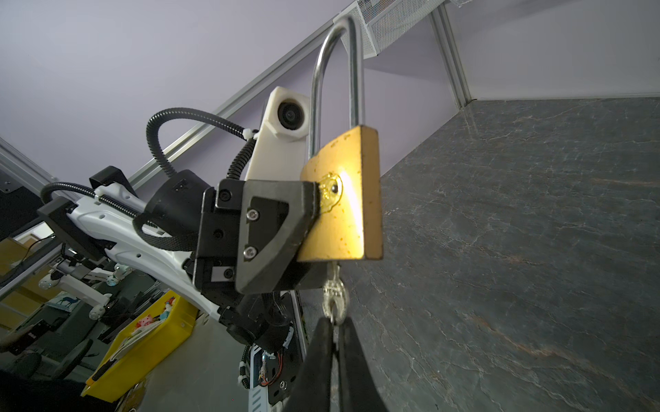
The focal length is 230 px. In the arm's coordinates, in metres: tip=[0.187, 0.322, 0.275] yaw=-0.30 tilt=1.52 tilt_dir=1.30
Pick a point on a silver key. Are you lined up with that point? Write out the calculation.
Silver key: at (333, 290)
Spot straight below the gripper: below the picture
Offset right in the picture ≈ 0.008 m
Offset up in the picture ≈ 0.009 m
Picture right, in the arm's axes = (cos(yaw), sin(yaw)) = (cos(-0.30), sin(-0.30)) = (0.955, -0.296)
Picture up, in the arm's axes = (-sin(yaw), cos(yaw)) = (0.296, 0.955)
Move = offset right × picture right + offset up × picture up = 0.008 × (0.955, -0.296) + 0.009 × (0.296, 0.955) = (0.010, 0.006) m
New position = tip + move = (0.187, 0.322) + (0.010, 0.006) = (0.197, 0.328) m
Length of the move = √(0.010² + 0.006²) = 0.012 m
Lined up (within 0.02 m)? 0.012 < 0.02, so yes
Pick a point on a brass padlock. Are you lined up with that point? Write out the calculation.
Brass padlock: at (343, 199)
Spot straight below the gripper: below the picture
Offset right in the picture ≈ 0.030 m
Offset up in the picture ≈ 0.018 m
Picture right, in the arm's axes = (cos(yaw), sin(yaw)) = (cos(-0.30), sin(-0.30)) = (0.955, -0.296)
Picture up, in the arm's axes = (-sin(yaw), cos(yaw)) = (0.296, 0.955)
Move = offset right × picture right + offset up × picture up = 0.030 × (0.955, -0.296) + 0.018 × (0.296, 0.955) = (0.034, 0.008) m
New position = tip + move = (0.187, 0.322) + (0.034, 0.008) = (0.221, 0.330) m
Length of the move = √(0.034² + 0.008²) = 0.035 m
Lined up (within 0.02 m)? 0.035 ≥ 0.02, so no
